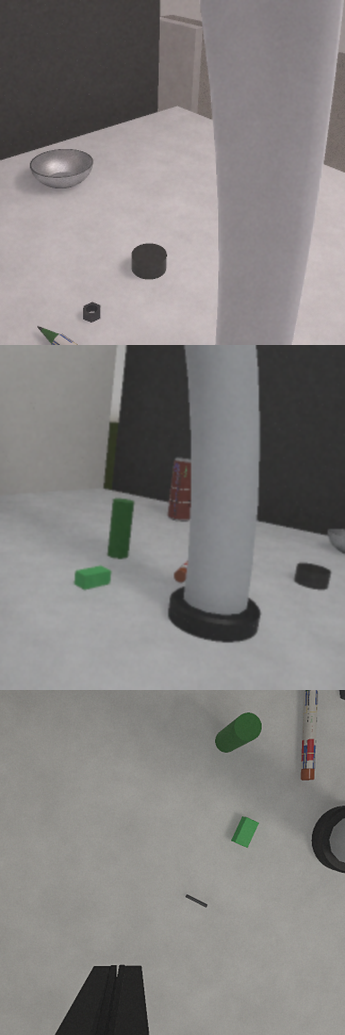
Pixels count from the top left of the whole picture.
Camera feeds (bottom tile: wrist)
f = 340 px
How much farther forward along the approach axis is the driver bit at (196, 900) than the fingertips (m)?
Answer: 0.318 m.
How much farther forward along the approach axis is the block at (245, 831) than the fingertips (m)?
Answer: 0.306 m.
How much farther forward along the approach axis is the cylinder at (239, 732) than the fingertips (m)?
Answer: 0.241 m.
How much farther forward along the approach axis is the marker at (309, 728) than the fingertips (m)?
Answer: 0.311 m.
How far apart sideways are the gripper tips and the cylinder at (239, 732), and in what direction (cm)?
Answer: Right by 11.0 cm.
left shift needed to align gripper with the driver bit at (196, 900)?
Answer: No.
